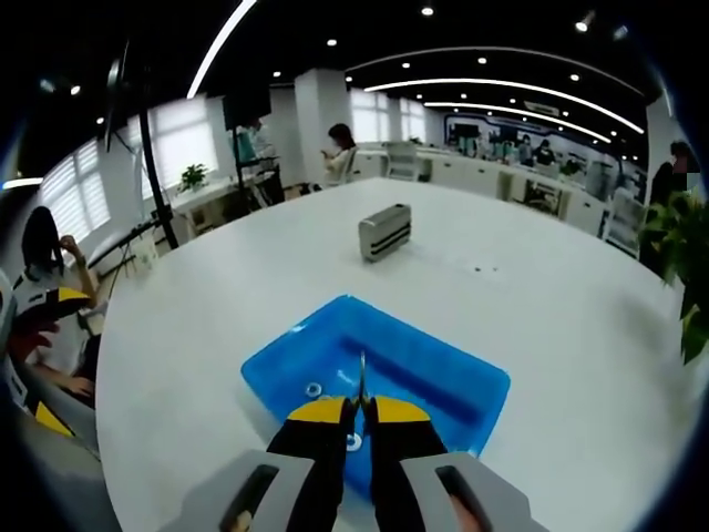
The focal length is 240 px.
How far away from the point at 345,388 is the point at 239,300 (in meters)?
0.211

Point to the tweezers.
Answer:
(362, 378)

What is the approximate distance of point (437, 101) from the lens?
15.916 feet

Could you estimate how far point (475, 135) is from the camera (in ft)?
13.226

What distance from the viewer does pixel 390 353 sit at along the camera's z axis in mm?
206

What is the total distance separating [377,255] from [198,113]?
4.647 meters

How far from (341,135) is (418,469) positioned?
2.292 metres

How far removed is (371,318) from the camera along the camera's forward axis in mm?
206

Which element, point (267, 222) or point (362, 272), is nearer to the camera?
point (362, 272)

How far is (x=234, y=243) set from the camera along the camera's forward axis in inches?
19.61

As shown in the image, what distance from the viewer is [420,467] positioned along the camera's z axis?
0.048 meters

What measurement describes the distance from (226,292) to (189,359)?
13.9 centimetres

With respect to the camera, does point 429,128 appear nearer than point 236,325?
No

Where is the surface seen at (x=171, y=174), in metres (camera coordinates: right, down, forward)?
(-3.185, -1.878, 2.745)

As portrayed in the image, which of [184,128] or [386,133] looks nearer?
[184,128]

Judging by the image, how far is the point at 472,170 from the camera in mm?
2041

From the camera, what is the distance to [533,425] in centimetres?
13.6

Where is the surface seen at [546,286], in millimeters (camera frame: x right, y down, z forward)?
(308, 4, 291)
